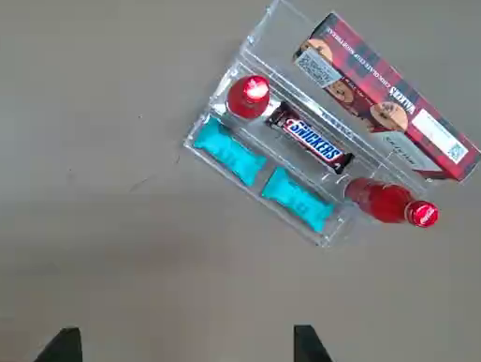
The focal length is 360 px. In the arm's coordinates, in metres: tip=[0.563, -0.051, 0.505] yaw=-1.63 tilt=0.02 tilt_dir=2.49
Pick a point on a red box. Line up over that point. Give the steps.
Red box: pixel (335, 55)
Going straight down, the gripper lands at: (210, 195)
Error right in the picture ≈ 0.142 m
Error up in the picture ≈ 0.180 m
Picture right, in the arm's axes = (cos(yaw), sin(yaw)) = (cos(-1.63), sin(-1.63)) = (-0.059, -0.998)
Picture up, in the arm's axes = (-sin(yaw), cos(yaw)) = (0.998, -0.059)
Move = error right × picture right + error up × picture up = 0.142 × (-0.059, -0.998) + 0.180 × (0.998, -0.059) = (0.171, -0.152) m
Goal = tip + move = (0.563, -0.051) + (0.171, -0.152) = (0.734, -0.203) m
Distance to move = √(0.171² + (-0.152)²) = 0.229 m
Lined up to begin with (within 0.02 m)? 0.229 ≥ 0.02, so no
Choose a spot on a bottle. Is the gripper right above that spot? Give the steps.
Bottle: pixel (389, 203)
Going straight down, the gripper lands at: (210, 195)
Error right in the picture ≈ 0.225 m
Error up in the picture ≈ 0.013 m (as if seen from straight overhead; perspective puts the point's pixel below the landing spot)
Picture right, in the arm's axes = (cos(yaw), sin(yaw)) = (cos(-1.63), sin(-1.63)) = (-0.059, -0.998)
Picture up, in the arm's axes = (-sin(yaw), cos(yaw)) = (0.998, -0.059)
Move = error right × picture right + error up × picture up = 0.225 × (-0.059, -0.998) + 0.013 × (0.998, -0.059) = (0.000, -0.225) m
Goal = tip + move = (0.563, -0.051) + (0.000, -0.225) = (0.563, -0.276) m
Distance to move = √(0.000² + (-0.225)²) = 0.225 m
Lined up (within 0.02 m)? 0.225 ≥ 0.02, so no
